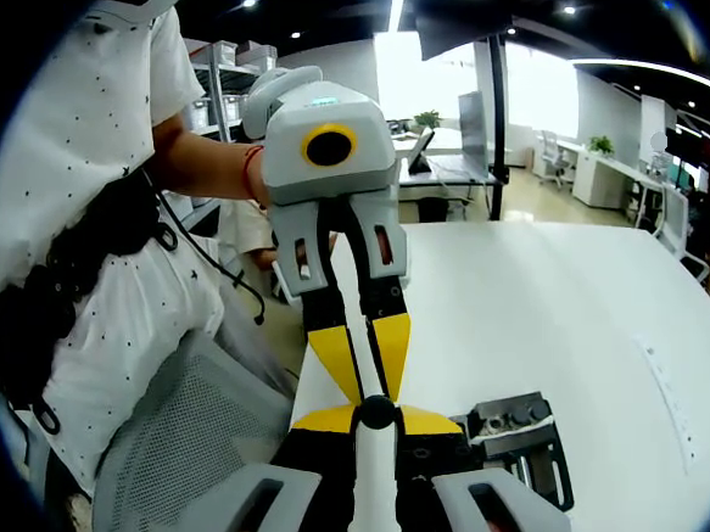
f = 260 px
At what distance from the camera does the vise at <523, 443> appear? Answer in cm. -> The depth is 16.4cm.
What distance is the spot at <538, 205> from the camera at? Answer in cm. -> 233.0cm from the camera.
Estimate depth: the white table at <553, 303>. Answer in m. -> Depth: 0.358m.
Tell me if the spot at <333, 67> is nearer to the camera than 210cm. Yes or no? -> No.
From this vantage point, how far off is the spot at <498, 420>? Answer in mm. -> Close to 190mm.
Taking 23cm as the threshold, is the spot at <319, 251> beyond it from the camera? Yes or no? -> No.
